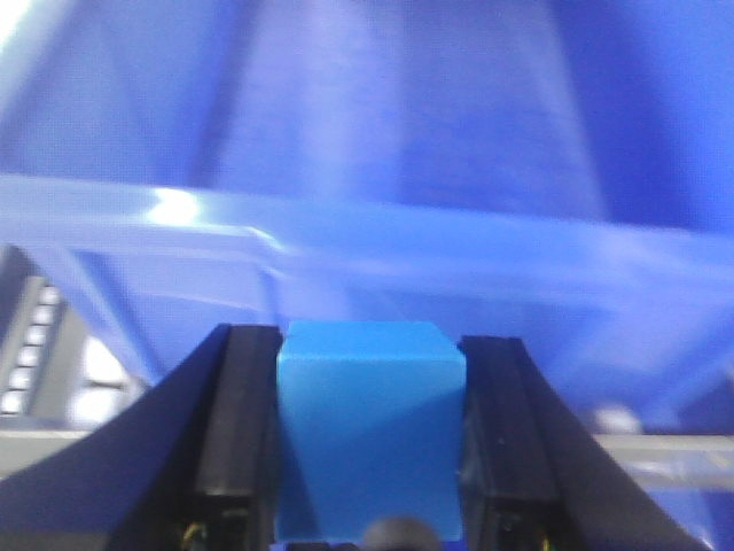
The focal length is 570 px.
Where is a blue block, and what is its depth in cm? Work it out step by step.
Pixel: (369, 432)
Endpoints: (371, 323), (371, 520)
Span in pixels = 520 - 323 = 197 px
True span: about 3.8 cm
Distance = focal length * true span / span in pixels = 570 * 3.8 / 197 = 11.0 cm
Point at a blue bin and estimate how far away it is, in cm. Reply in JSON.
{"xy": [367, 247], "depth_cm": 17.8}
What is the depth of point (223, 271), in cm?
21.1
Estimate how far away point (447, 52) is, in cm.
51.5
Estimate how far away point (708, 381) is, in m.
0.273
